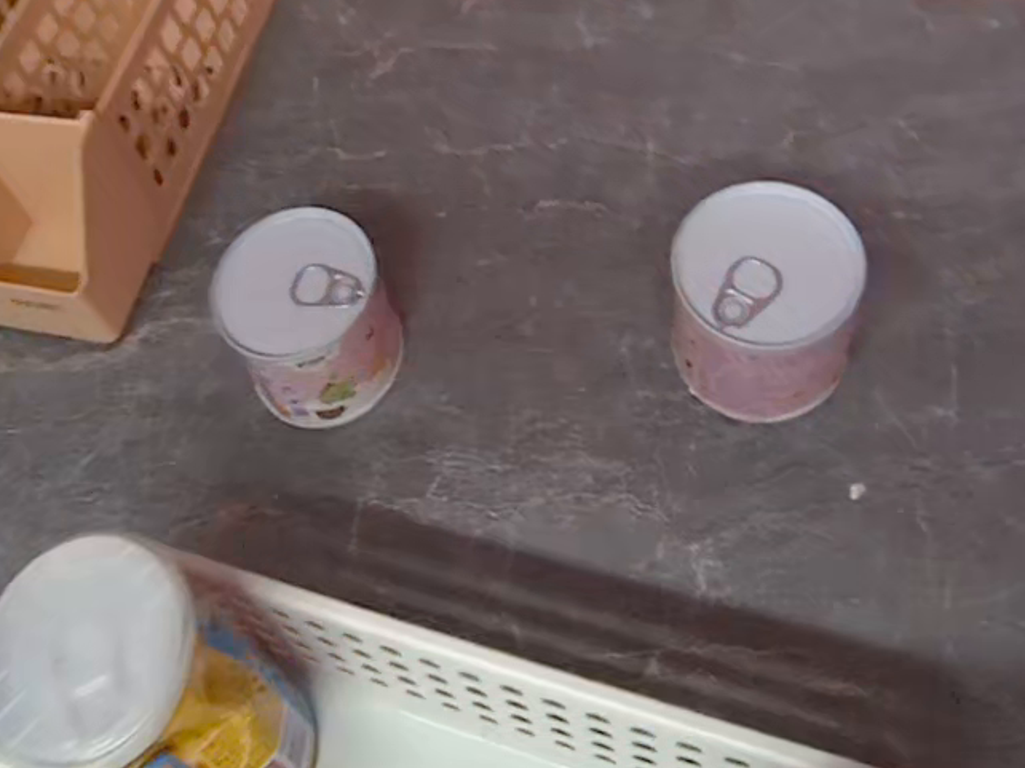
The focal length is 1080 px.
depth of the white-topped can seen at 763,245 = 44 cm
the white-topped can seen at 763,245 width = 7 cm
